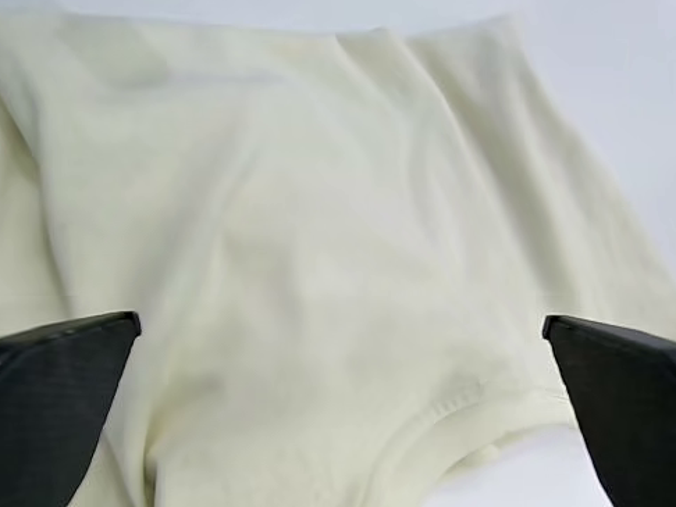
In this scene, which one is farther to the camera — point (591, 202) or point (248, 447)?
point (591, 202)

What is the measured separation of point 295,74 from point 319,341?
5.37 inches

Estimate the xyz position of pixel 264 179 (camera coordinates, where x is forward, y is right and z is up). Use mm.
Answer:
(175, -30, 29)

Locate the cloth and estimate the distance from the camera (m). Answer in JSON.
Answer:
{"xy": [319, 260], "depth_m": 0.171}

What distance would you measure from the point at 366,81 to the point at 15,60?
156mm

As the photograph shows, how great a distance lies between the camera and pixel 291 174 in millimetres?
183

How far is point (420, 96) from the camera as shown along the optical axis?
0.828 feet

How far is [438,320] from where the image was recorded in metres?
0.19

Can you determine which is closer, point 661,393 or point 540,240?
point 661,393

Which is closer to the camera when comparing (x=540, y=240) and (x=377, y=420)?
(x=377, y=420)

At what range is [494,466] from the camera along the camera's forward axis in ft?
0.56

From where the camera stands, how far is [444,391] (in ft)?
0.56

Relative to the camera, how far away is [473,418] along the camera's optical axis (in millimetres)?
169

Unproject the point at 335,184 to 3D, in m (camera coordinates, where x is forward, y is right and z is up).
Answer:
(0.194, -0.001, 0.031)

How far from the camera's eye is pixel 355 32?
0.854ft

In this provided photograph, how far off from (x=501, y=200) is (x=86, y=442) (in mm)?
231

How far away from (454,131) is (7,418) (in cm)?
24.5

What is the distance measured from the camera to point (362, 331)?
0.17 m
